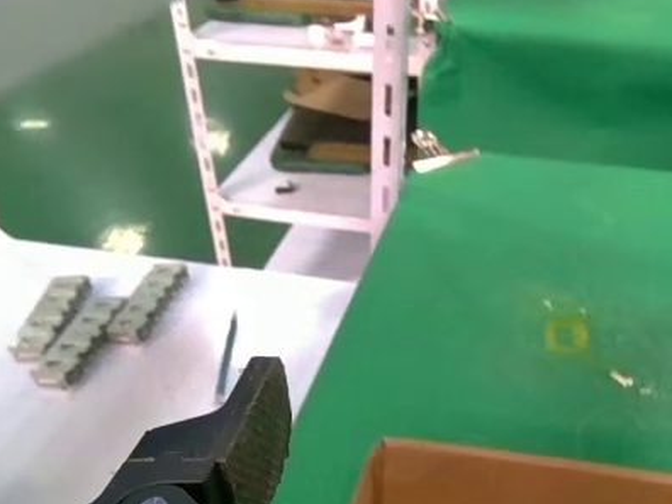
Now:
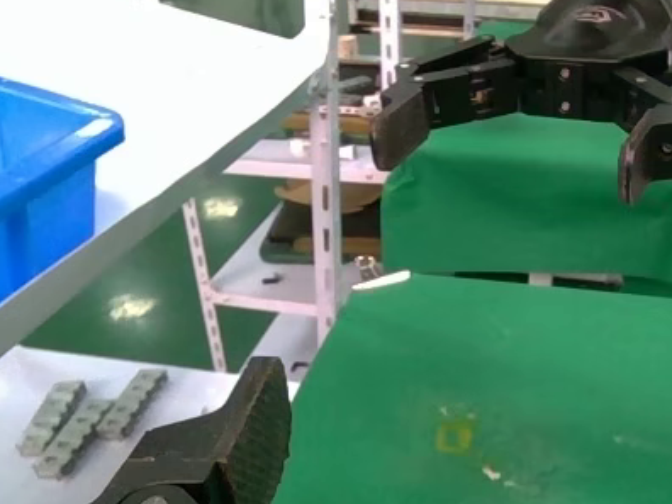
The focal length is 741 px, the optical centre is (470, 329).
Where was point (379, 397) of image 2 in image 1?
[466, 287]
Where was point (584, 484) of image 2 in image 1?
out of view
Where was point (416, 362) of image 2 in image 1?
[504, 248]
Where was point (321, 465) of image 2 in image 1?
[406, 366]
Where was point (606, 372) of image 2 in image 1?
out of view
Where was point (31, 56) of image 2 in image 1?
out of view
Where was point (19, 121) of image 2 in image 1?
out of view
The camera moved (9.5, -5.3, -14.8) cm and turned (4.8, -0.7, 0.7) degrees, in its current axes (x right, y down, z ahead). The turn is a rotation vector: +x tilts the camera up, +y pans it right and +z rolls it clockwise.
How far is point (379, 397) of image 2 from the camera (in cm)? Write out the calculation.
In image 1: (466, 287)
Lens distortion: small
With the camera's turn undone = (466, 287) rotated by (-4.8, 0.7, -0.7) degrees = (475, 349)
Shift in x = 475 − 379 = 96 px
Pixels from centre = 475 − 470 = 5 px
Depth = (focal length × move right − pixels from centre × move ahead) ÷ shift = (741 × 9.5 − 5 × (-14.8)) ÷ 96 = (7039.5 − (-74)) ÷ 96 = 7113.5 ÷ 96 = 74.1 cm
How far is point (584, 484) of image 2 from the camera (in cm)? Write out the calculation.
In image 1: out of view, so can't triangulate
Depth by eye ≈ 65.5 cm
